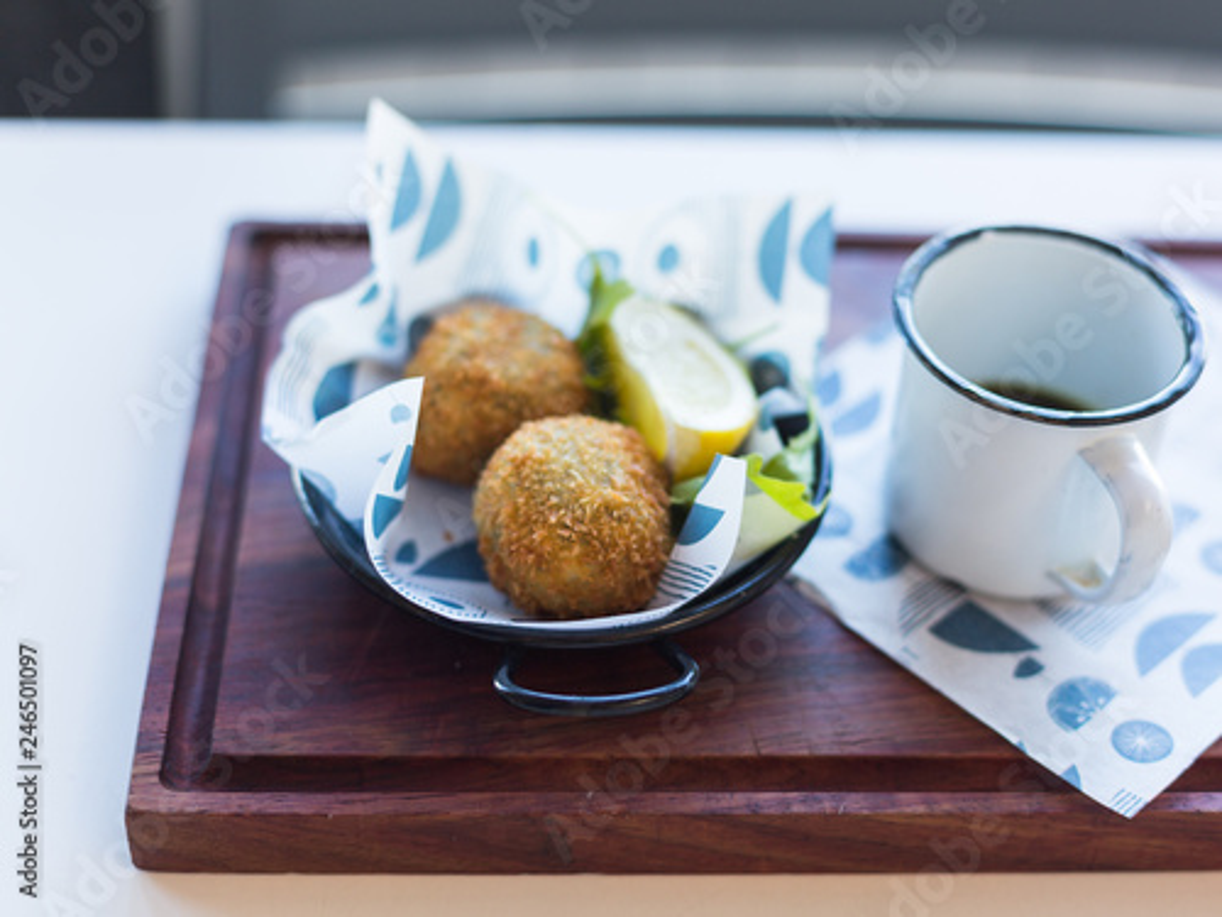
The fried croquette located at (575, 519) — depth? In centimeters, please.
Roughly 53.4 centimeters.
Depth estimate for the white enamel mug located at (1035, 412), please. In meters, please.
Roughly 0.528 meters.
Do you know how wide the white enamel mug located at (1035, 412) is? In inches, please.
Best guess: 2.7 inches.
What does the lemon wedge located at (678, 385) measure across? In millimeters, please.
About 33 millimeters across.
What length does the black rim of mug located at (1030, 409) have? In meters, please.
Roughly 0.081 meters.
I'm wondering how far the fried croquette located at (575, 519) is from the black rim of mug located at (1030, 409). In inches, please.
The distance is about 4.4 inches.
